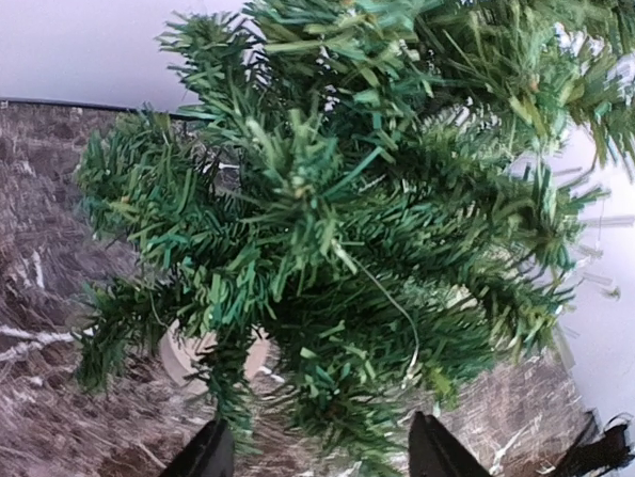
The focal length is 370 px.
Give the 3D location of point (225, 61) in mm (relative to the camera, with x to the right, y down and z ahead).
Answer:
(-32, -62, 115)

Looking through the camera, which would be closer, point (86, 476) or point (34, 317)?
point (86, 476)

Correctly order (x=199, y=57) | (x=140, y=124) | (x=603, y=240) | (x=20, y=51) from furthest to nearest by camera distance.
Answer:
(x=603, y=240) → (x=20, y=51) → (x=140, y=124) → (x=199, y=57)

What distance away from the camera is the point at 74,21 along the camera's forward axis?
328 mm

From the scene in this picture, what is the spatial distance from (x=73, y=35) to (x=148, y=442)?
47.1 centimetres

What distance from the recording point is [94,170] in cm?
12.6

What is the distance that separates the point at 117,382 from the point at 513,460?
1.882 feet

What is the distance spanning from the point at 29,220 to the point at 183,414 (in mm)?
252

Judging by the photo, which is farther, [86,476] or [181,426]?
[181,426]

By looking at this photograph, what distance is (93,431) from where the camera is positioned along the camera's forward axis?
0.24 m

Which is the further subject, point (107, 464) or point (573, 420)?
point (573, 420)

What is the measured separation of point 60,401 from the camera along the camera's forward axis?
9.20 inches

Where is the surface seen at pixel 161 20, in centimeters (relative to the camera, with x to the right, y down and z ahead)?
(-19.7, -27.8, 38.1)

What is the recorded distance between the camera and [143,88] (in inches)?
17.98

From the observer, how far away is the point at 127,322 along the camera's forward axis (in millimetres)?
131

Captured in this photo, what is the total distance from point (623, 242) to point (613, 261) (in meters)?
0.06

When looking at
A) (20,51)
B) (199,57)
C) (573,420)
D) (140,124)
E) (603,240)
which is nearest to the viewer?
(199,57)

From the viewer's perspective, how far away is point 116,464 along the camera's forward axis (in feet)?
0.76

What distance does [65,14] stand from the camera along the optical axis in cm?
31.5

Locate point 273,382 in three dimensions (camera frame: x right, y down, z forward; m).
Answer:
(-0.044, 0.147, 0.353)

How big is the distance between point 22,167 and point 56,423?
0.28 metres

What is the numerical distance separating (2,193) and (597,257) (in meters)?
1.13

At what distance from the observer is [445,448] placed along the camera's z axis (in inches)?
2.68
